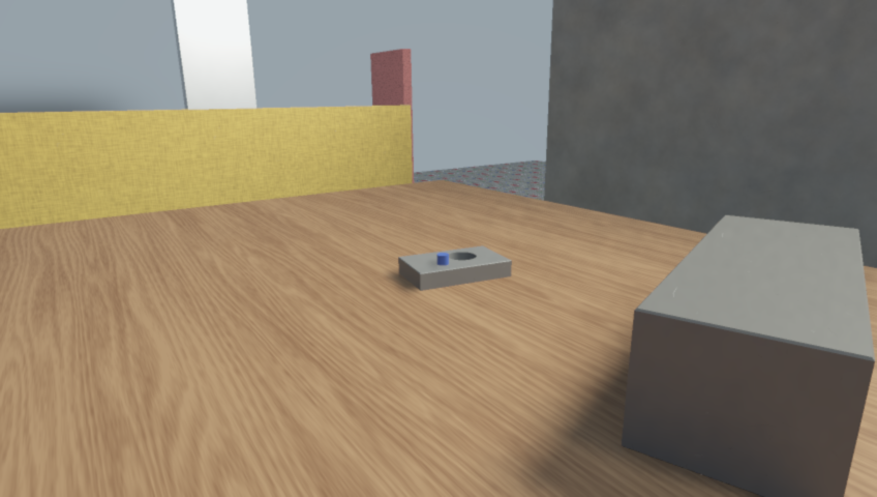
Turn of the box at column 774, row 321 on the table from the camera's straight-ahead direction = 36 degrees
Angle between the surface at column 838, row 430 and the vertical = 0 degrees
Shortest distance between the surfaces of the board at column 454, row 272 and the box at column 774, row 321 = 13.0 cm
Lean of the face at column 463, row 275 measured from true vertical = 0 degrees
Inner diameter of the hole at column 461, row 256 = 2.2 cm
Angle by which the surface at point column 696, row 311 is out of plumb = 90 degrees
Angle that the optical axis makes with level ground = 16 degrees
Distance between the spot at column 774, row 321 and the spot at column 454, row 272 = 22.3 cm
